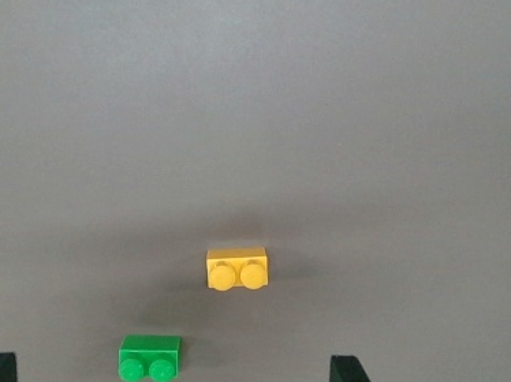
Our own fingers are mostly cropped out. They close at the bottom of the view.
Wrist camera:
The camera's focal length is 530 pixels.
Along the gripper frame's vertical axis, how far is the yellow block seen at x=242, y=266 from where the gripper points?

down: 7.7 centimetres

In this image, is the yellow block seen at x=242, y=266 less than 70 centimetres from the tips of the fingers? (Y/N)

Y

